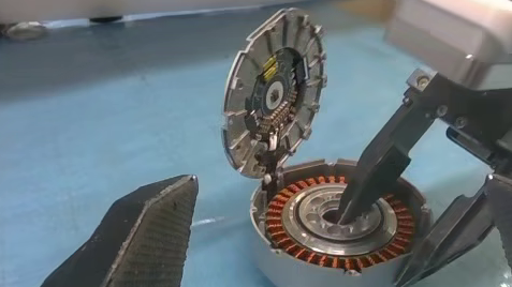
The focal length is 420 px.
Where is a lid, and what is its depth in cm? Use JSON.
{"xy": [277, 77], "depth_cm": 21.8}
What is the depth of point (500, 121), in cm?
16.9
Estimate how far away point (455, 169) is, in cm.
31.4
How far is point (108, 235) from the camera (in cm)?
7.2
